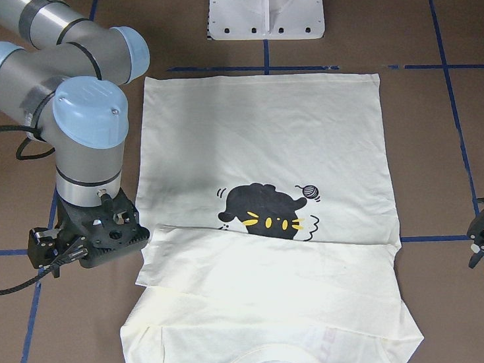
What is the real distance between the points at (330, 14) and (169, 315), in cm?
74.6
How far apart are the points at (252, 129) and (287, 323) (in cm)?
38.8
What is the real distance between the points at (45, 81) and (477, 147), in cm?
77.8
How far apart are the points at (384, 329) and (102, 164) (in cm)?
51.3
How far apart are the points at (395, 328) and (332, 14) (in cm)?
71.4
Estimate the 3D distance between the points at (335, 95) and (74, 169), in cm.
58.4
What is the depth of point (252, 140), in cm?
92.1
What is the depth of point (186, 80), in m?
0.97
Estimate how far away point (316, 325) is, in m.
0.78
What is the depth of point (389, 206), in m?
0.87
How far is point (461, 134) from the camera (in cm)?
95.8
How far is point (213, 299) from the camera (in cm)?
78.2
